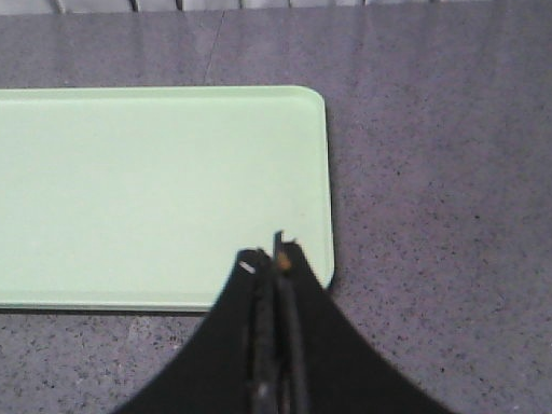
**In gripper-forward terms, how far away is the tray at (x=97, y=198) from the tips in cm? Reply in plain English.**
28.4 centimetres in the pointing direction.

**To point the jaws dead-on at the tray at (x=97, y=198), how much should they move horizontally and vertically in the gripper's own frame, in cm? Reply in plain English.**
It's 13.6 centimetres left and 12.1 centimetres down.

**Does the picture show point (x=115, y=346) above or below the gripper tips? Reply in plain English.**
In the picture, point (x=115, y=346) is below the gripper tips.

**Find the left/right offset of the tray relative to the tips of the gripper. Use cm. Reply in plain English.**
13.6 centimetres left.

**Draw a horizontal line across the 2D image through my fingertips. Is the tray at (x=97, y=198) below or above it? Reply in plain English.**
The tray at (x=97, y=198) appears above the fingertips in the 2D image.

